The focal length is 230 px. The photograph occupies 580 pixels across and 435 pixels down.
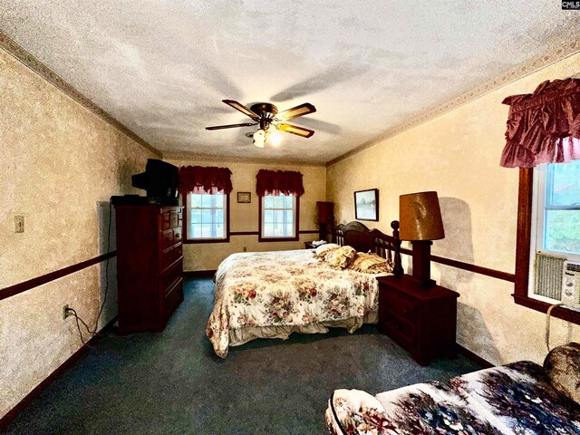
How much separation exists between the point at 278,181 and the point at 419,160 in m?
2.88

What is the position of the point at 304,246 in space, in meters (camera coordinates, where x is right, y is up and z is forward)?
(0.33, -0.67, 5.36)

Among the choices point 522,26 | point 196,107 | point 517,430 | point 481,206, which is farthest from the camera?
point 196,107

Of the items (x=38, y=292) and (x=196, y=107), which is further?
(x=196, y=107)

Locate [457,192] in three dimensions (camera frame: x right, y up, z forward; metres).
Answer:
(1.67, 0.25, 2.29)

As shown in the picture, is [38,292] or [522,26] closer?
[522,26]

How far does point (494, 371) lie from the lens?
1.37 m

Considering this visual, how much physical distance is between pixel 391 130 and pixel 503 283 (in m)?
2.17

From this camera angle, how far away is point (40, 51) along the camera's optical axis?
1.61m

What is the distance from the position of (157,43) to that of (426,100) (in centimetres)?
238

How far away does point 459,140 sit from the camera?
7.42ft

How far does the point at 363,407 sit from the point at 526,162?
1977 mm

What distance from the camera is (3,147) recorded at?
1513 mm

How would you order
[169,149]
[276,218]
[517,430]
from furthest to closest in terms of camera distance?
[276,218] > [169,149] > [517,430]

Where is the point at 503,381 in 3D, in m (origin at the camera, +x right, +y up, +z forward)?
(1.19, -0.91, 1.28)

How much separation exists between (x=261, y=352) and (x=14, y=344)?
1807 mm

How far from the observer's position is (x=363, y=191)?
381cm

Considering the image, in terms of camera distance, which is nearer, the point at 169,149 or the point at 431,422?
the point at 431,422

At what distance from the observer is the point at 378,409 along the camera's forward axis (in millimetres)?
1014

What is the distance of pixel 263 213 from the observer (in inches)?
203

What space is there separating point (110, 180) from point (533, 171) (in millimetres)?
4171

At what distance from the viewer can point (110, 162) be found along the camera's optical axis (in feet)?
9.23

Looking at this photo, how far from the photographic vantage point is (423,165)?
8.85 feet
